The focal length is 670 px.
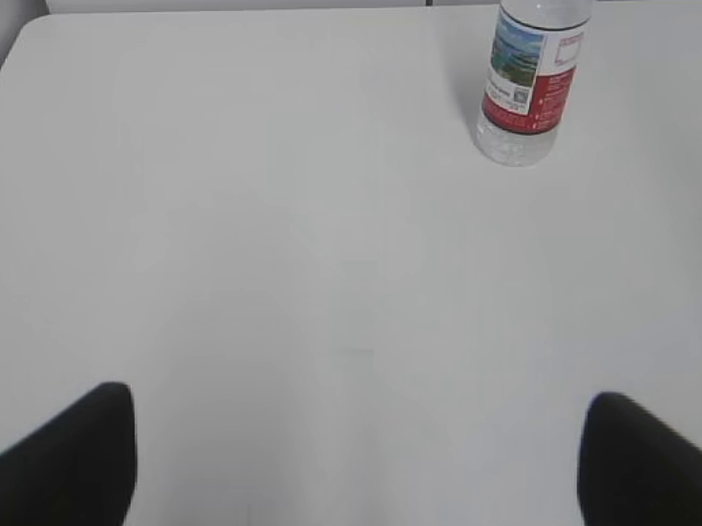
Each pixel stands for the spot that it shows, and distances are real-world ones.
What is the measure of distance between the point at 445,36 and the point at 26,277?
1.443 ft

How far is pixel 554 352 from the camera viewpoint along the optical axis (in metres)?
0.41

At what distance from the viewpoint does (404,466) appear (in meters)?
0.37

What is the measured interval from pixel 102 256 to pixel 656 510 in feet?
1.41

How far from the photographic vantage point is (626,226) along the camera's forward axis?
48.5 cm

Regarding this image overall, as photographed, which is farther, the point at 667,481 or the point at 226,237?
the point at 226,237

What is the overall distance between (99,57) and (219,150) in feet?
0.61

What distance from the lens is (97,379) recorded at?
40.1 cm

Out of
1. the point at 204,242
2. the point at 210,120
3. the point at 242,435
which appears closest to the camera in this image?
the point at 242,435

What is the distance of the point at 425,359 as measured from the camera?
410 mm

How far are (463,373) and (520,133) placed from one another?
196mm

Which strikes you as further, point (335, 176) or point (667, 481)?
point (335, 176)

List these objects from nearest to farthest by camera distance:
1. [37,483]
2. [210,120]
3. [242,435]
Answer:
[37,483] < [242,435] < [210,120]

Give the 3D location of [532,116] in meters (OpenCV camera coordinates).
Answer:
(0.132, -0.107, 0.484)

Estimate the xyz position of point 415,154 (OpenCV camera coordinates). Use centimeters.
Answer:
(5.2, -8.8, 53.8)

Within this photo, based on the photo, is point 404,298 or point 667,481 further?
point 404,298

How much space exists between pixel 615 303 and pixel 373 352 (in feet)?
0.54

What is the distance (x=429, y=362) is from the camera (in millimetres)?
410

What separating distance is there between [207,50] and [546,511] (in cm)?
49.8

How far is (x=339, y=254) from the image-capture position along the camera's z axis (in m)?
0.47

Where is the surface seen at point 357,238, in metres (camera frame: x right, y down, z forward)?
(0.004, -0.018, 0.476)

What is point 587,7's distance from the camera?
43.0 cm

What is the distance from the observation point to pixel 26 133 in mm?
552
